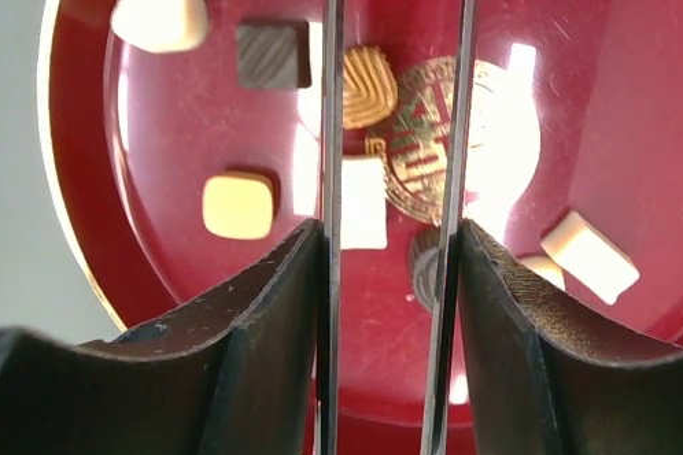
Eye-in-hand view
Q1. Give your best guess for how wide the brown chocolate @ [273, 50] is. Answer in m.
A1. From the image, the width of the brown chocolate @ [273, 50] is estimated at 0.025 m.

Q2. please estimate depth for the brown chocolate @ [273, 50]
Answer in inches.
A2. Looking through the camera, the brown chocolate @ [273, 50] is about 7.7 in away.

